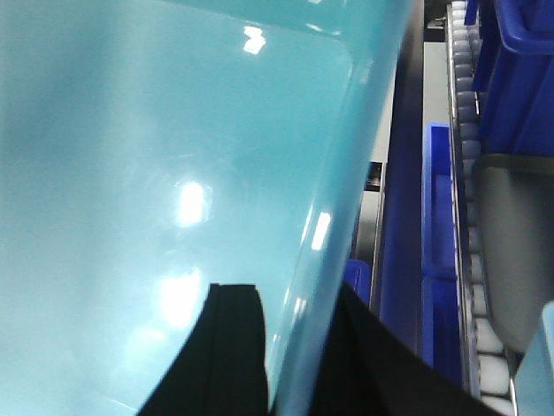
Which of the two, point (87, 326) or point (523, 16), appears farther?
point (523, 16)

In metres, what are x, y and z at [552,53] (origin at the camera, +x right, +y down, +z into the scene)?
(0.246, -0.138, 0.390)

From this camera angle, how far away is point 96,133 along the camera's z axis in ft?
0.69

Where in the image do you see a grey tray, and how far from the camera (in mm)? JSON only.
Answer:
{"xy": [519, 254], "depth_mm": 431}

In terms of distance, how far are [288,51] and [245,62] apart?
2.2 cm

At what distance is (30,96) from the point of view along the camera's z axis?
21.3cm

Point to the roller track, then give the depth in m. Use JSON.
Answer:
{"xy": [463, 77], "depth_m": 0.630}

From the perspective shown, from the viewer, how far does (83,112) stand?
21.2 cm

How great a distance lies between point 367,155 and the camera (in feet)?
0.45

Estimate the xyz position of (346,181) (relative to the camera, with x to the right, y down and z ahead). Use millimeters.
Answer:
(31, -12, 195)

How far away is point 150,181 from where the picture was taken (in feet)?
0.66

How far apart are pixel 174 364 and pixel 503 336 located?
0.38m

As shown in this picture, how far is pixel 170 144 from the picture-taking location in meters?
0.20

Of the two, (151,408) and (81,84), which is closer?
(151,408)

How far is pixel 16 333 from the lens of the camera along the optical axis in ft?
0.65

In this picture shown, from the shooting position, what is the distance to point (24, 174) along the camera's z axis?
8.14 inches

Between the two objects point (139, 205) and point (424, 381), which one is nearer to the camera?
point (424, 381)

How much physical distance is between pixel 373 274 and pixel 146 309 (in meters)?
0.28
